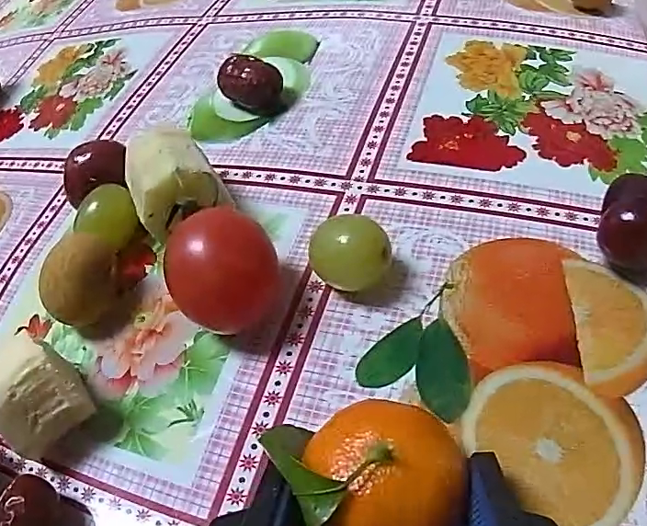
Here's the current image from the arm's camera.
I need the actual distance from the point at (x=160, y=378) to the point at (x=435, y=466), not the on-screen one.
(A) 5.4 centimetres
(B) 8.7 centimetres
(B) 8.7 centimetres
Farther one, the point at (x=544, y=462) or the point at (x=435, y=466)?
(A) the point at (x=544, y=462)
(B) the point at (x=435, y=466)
(A) the point at (x=544, y=462)
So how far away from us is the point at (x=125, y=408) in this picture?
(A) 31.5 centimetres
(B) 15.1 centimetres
(B) 15.1 centimetres
